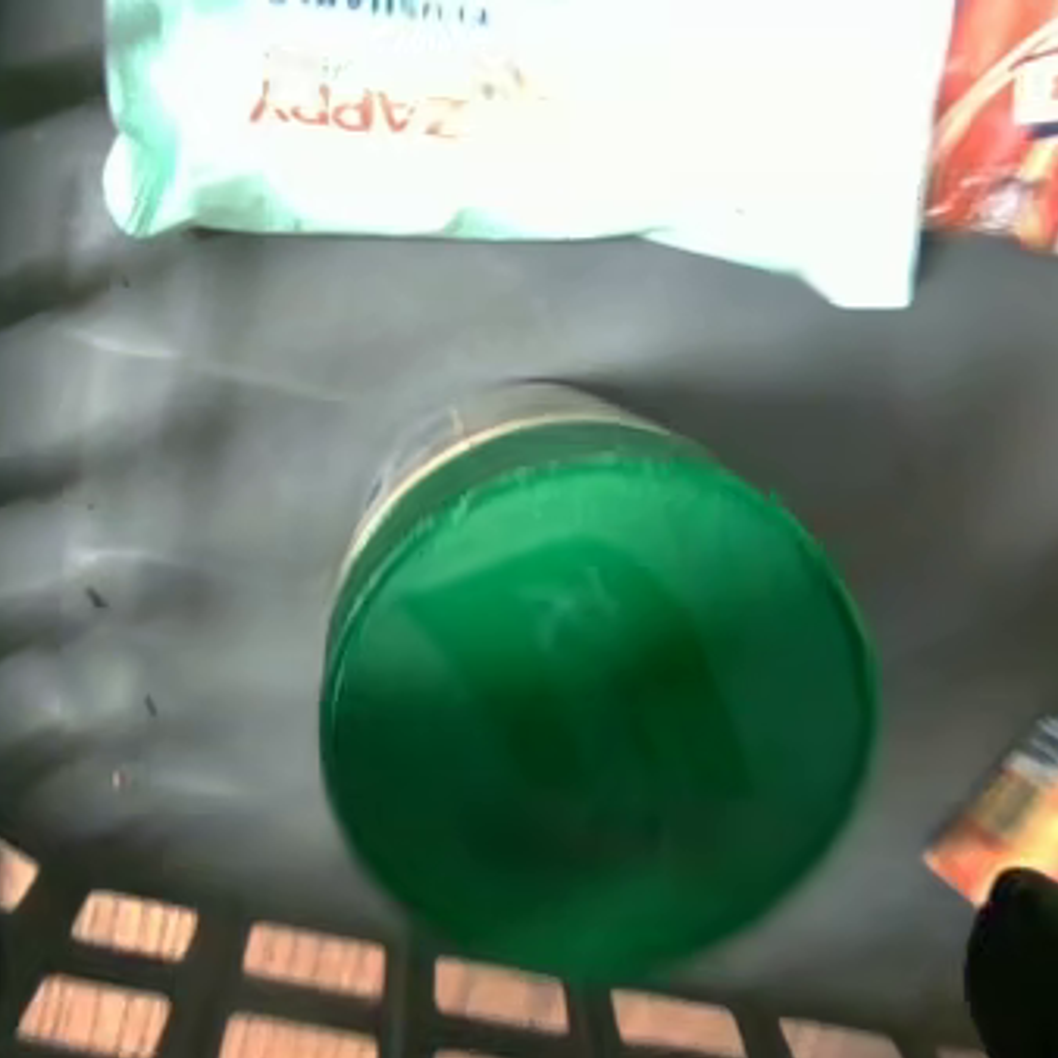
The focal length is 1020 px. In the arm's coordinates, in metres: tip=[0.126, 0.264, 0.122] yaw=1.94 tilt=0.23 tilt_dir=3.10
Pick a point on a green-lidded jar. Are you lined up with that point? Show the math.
Green-lidded jar: at (596, 708)
Where the gripper would land: (453, 819)
Offset right in the image: about 0.016 m
Offset up in the image: about 0.013 m
Image right, in the arm's axes = (cos(yaw), sin(yaw)) = (cos(1.94), sin(1.94)) = (-0.361, 0.933)
Image up, in the arm's axes = (-sin(yaw), cos(yaw)) = (-0.933, -0.361)
Move = offset right * image right + offset up * image up = 0.016 * (-0.361, 0.933) + 0.013 * (-0.933, -0.361) = (-0.018, 0.010) m
Goal = tip + move = (0.126, 0.264) + (-0.018, 0.010) = (0.108, 0.274) m
Length of the move = sqrt((-0.018)^2 + 0.010^2) = 0.021 m
Lined up (within 0.02 m)? 0.021 >= 0.02, so no
